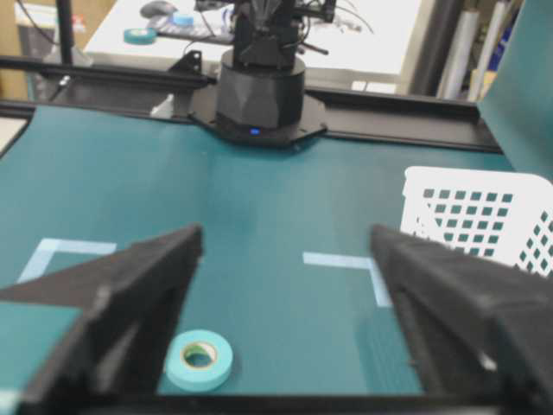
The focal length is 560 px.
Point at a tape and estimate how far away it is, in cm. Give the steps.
Pixel: (135, 36)
Edges: (123, 36), (155, 36)
Apparent span = 155 - 123 = 32 px
Actual span ~ 7.0 cm
Depth = focal length * actual span / apparent span = 560 * 7.0 / 32 = 122.5 cm
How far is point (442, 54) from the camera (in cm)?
276.5
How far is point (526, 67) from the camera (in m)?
0.81
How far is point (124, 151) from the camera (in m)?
0.73
